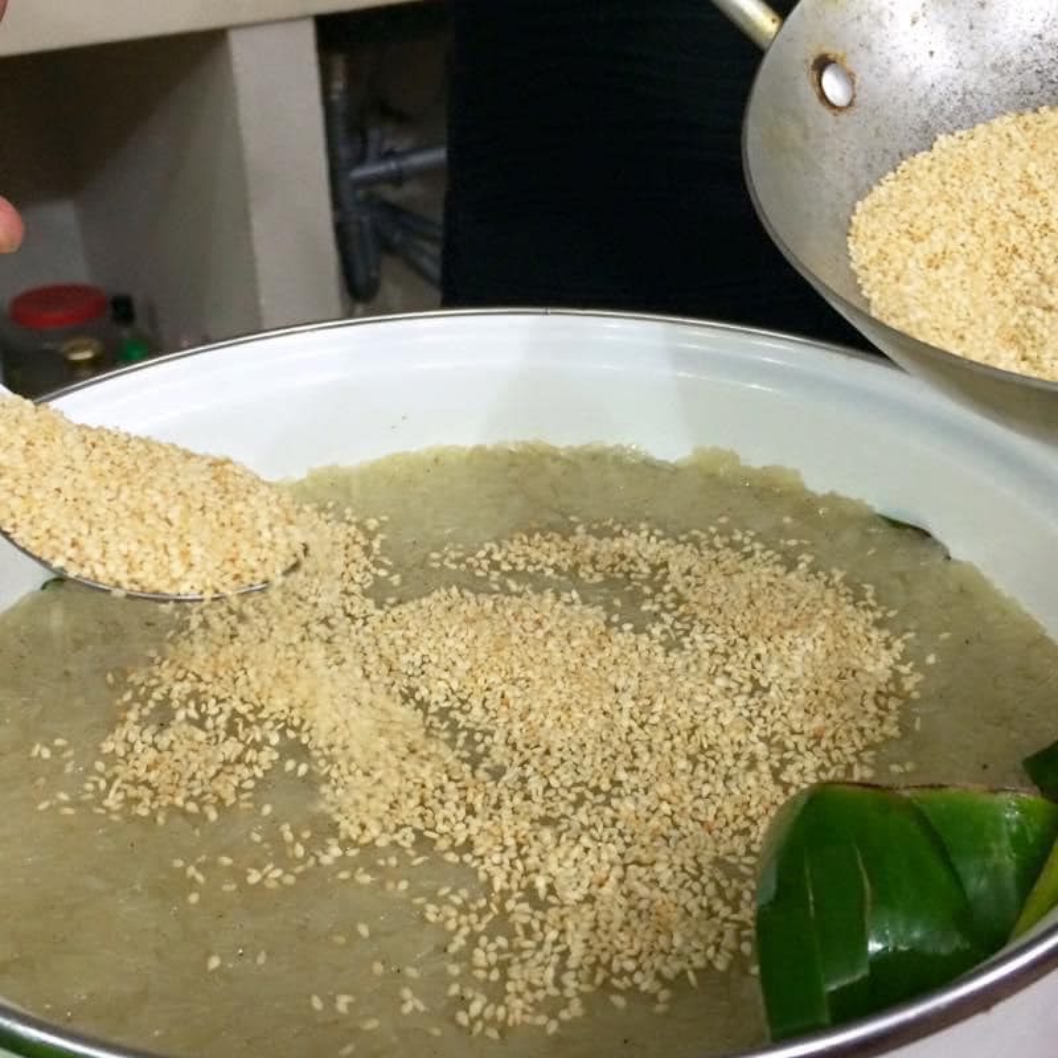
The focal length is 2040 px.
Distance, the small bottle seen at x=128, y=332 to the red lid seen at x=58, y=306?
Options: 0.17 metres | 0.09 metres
0.09 metres
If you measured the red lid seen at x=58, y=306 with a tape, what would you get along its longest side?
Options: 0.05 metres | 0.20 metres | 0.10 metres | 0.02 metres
0.10 metres
